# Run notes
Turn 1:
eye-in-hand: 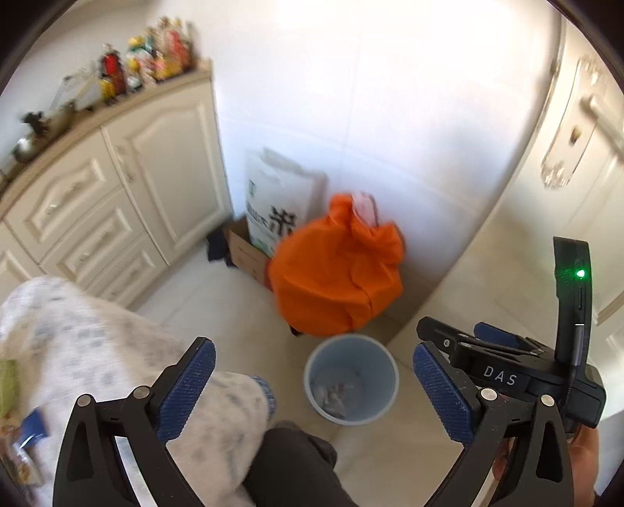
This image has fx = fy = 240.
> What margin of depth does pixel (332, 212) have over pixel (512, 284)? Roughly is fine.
23 centimetres
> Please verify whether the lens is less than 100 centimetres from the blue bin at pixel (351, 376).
yes
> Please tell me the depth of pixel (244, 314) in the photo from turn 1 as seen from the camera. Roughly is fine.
90 centimetres
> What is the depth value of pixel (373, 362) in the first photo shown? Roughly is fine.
64 centimetres
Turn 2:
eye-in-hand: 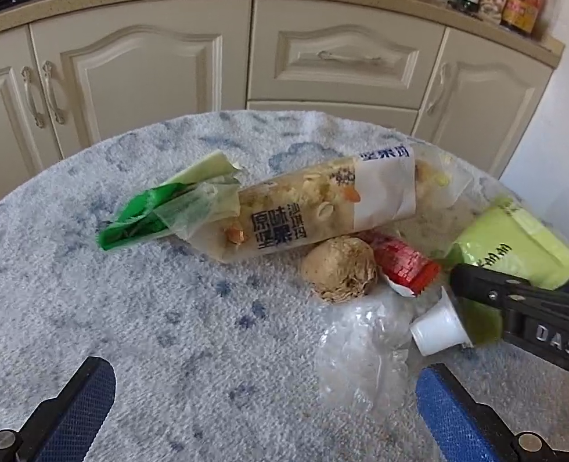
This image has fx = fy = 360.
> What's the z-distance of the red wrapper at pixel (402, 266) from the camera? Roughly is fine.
16 centimetres
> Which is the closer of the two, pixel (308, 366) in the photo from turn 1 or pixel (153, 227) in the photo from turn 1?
pixel (308, 366) in the photo from turn 1
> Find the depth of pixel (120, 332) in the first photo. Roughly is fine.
17 centimetres
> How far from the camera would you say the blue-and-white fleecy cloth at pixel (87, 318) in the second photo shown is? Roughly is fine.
15 centimetres
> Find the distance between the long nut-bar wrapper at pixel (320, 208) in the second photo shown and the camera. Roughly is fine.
16 centimetres
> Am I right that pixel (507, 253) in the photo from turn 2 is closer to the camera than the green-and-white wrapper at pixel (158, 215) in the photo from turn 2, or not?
no
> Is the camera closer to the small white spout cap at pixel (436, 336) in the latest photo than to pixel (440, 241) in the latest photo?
yes
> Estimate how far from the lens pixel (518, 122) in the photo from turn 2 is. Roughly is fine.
81 centimetres
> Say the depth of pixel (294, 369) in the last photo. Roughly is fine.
15 centimetres
